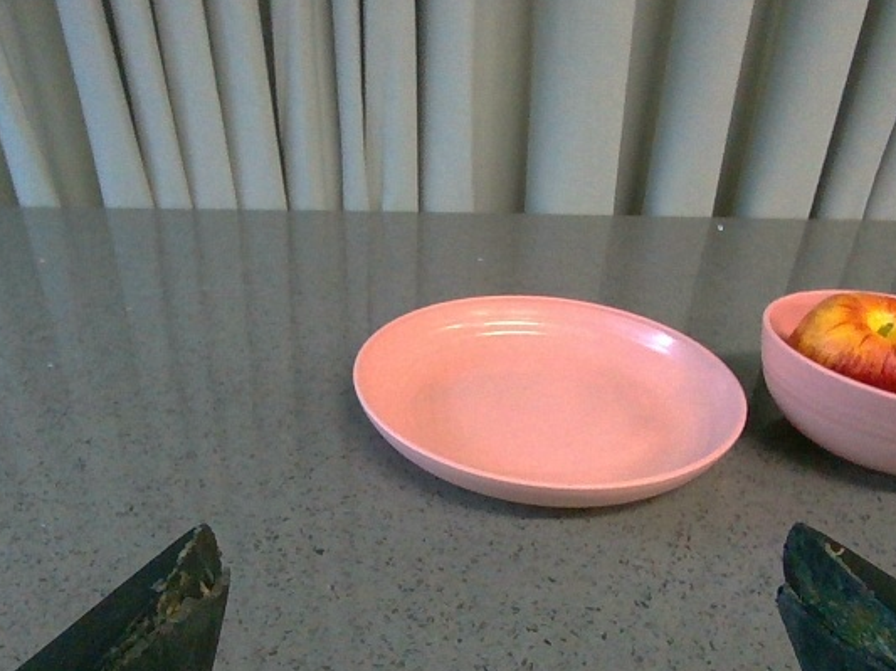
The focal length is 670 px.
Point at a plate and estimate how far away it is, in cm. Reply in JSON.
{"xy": [548, 401], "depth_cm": 36.2}
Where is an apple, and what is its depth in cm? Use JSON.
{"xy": [876, 340], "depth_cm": 30.6}
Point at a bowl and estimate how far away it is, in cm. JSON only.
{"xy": [888, 433], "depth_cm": 27.9}
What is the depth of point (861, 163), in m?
0.691
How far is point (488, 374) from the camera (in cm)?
38.4
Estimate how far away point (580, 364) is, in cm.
39.5
